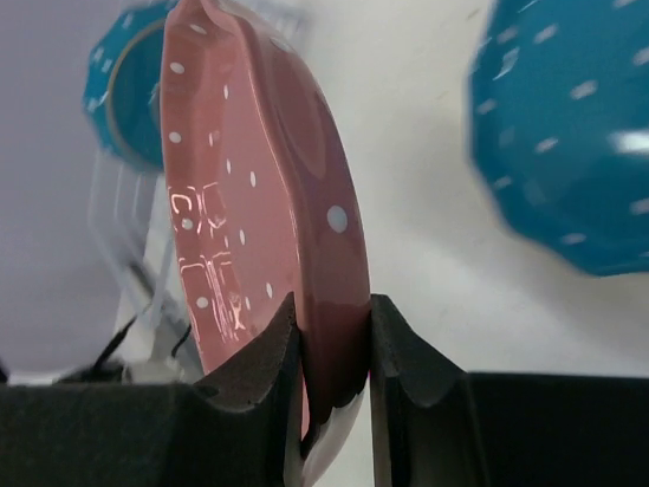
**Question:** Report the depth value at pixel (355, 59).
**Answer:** I'd estimate 446mm.

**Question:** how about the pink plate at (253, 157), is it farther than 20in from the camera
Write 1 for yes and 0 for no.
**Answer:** 0

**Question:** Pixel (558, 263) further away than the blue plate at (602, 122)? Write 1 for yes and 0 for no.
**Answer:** 1

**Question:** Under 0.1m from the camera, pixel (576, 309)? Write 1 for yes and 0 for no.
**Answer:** 0

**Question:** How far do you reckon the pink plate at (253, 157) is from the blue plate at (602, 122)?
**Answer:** Around 164mm, point to point.

